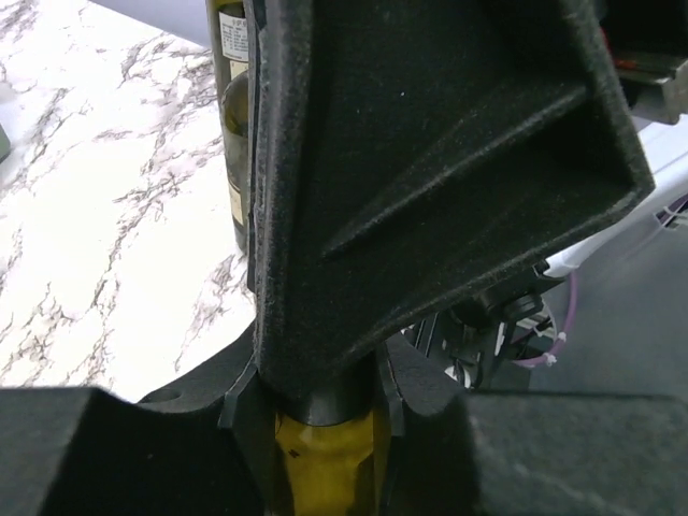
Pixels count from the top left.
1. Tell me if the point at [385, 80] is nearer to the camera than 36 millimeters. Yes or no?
No.
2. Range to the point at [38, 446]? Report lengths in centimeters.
Approx. 3.4 centimeters.
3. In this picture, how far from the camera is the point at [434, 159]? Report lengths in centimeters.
Approx. 6.9 centimeters.
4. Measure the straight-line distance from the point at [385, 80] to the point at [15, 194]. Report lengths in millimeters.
Approx. 547 millimeters.
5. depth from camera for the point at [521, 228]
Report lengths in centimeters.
Approx. 7.8 centimeters.
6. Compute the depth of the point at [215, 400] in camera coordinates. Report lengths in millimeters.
Approx. 71 millimeters.
